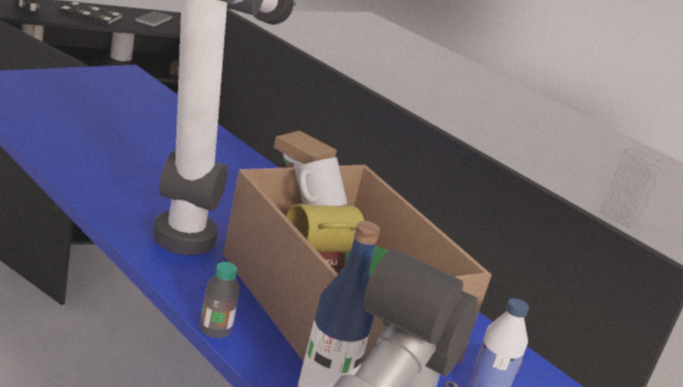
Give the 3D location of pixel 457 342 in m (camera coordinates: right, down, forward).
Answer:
(0.139, 0.178, 1.022)

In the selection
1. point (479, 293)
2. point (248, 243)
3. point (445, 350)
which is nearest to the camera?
point (445, 350)

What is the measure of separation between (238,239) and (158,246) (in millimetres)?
148

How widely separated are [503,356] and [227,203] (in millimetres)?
696

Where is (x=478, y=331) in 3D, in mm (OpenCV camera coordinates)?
(237, 241, 1485)

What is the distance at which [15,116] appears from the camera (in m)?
1.852

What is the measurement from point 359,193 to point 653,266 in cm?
55.1

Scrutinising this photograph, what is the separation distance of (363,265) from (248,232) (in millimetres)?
398

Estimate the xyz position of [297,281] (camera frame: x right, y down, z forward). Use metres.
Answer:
(-0.067, 0.135, 1.304)

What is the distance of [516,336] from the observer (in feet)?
4.037

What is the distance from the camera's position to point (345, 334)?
110.4 cm

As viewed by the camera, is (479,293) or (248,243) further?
(248,243)

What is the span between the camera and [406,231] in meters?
1.485

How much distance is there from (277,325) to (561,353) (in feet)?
2.163

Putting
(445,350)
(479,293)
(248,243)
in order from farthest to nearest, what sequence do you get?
(248,243) → (479,293) → (445,350)

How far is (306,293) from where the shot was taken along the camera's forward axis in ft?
4.204

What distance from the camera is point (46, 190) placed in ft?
5.376

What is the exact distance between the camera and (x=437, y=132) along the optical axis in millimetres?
1879

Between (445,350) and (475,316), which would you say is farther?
(475,316)

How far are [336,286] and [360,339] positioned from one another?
0.258 ft

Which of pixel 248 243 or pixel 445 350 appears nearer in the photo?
pixel 445 350

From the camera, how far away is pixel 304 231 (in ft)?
4.778

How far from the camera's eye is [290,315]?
132.9 centimetres
